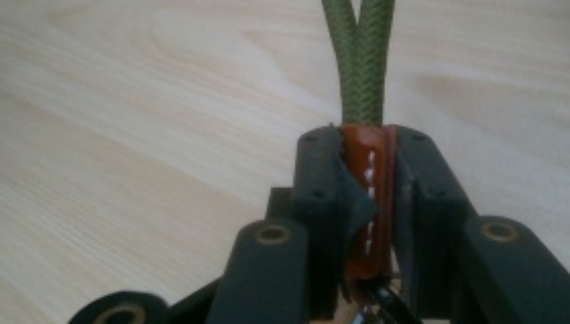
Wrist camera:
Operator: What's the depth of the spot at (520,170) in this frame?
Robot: Estimated at 5.3 in.
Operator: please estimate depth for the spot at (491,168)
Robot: Roughly 5.4 in.
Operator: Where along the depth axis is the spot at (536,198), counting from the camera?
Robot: The spot at (536,198) sits about 5.1 in away.
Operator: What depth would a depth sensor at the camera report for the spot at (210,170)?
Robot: I'd say 7.4 in.
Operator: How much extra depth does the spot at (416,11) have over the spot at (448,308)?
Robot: The spot at (416,11) sits 3.5 in further back.
